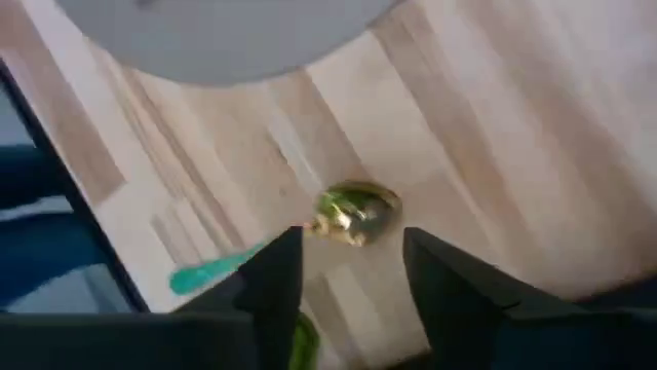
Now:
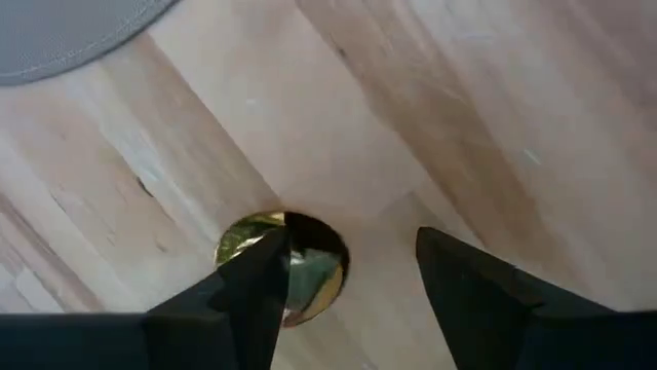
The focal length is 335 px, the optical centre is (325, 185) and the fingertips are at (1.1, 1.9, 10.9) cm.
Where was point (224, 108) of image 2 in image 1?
[342, 114]
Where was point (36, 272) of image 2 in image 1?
[192, 201]
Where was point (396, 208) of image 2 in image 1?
[431, 180]
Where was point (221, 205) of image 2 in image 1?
[328, 169]
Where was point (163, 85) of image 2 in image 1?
[307, 97]
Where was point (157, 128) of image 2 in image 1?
[298, 121]
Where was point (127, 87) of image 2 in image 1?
[284, 96]
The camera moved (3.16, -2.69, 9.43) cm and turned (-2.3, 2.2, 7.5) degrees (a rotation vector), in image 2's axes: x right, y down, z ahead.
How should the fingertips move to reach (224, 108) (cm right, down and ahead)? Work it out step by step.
Same point in image 1: (342, 114)
Lens distortion: small
With the camera's turn undone = (342, 114) rotated by (2.3, -2.2, -7.5) degrees = (319, 99)
Parallax in x = 319 - 224 = 95 px
Pixels from centre = 319 - 325 = -6 px
Depth = (focal length * move right - pixels from centre * move ahead) / parallax = (335 * 3.16 - (-6) * 9.43) / 95 = (1058.6 - (-56.58)) / 95 = 1115.18 / 95 = 11.7 cm
Right of the camera = (x - centre x) * depth / focal length = (224 - 325) * 11.7 / 335 = -3.5 cm
Down from the camera = (y - centre y) * depth / focal length = (108 - 185) * 11.7 / 335 = -2.7 cm
From the fingertips = (right, down, depth) - fingertips = (-3.5, -2.7, 11.7) - (1.1, 1.9, 10.9) = (-4.6, -4.6, 0.8) cm
Would the fingertips close on that exact spot? no
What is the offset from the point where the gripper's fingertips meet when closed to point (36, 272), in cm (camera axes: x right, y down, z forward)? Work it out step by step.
Same point in image 1: (192, 201)
Lens distortion: small
With the camera's turn undone = (192, 201) rotated by (2.3, -2.2, -7.5) degrees = (180, 206)
Parallax in x = 180 - 36 = 144 px
Pixels from centre = 180 - 325 = -145 px
Depth = (focal length * move right - pixels from centre * move ahead) / parallax = (335 * 3.16 - (-145) * 9.43) / 144 = (1058.6 - (-1367.35)) / 144 = 2425.95 / 144 = 16.8 cm
Right of the camera ≈ -14.7 cm
Down from the camera ≈ 4.5 cm
From the fingertips = (right, down, depth) - fingertips = (-14.7, 4.5, 16.8) - (1.1, 1.9, 10.9) = (-15.8, 2.6, 5.9) cm
Would the fingertips close on that exact spot? no
